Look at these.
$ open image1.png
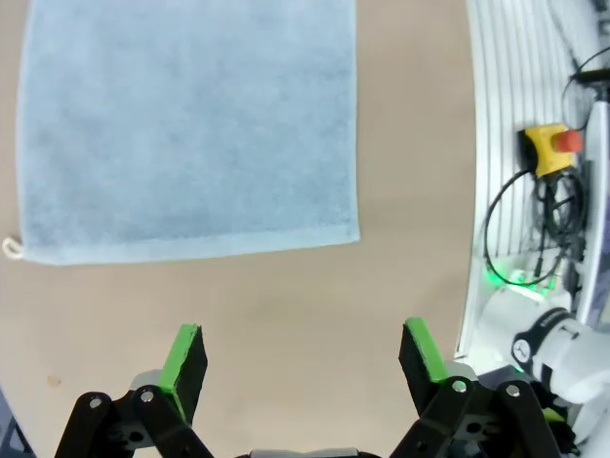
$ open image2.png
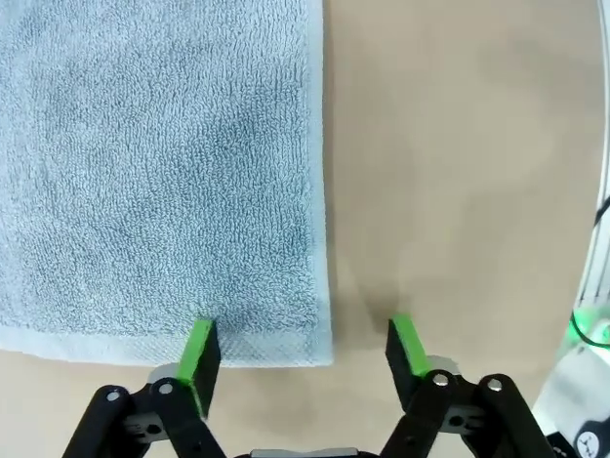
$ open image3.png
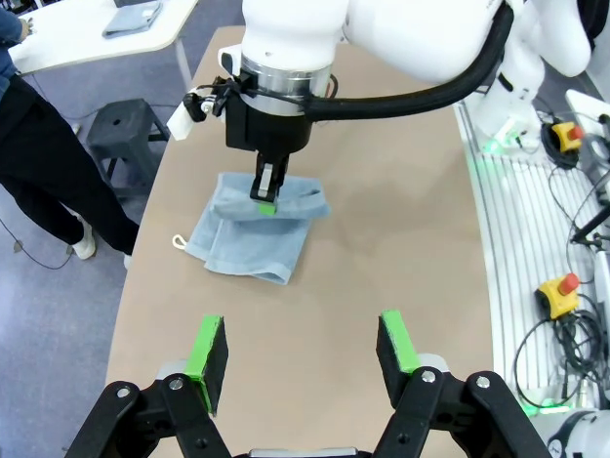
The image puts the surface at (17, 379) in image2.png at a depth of 0.164 m.
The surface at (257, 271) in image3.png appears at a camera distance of 0.538 m.
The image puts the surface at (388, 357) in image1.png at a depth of 0.387 m.
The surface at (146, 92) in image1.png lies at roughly 0.281 m from the camera.
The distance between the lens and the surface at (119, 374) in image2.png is 0.159 m.
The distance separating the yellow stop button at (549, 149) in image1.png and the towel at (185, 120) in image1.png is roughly 0.533 m.
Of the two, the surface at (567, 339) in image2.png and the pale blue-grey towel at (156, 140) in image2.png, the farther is the surface at (567, 339) in image2.png.
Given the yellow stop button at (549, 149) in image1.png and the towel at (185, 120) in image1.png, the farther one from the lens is the yellow stop button.
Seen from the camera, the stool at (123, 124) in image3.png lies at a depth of 1.331 m.
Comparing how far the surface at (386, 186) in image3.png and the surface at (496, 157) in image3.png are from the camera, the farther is the surface at (496, 157) in image3.png.
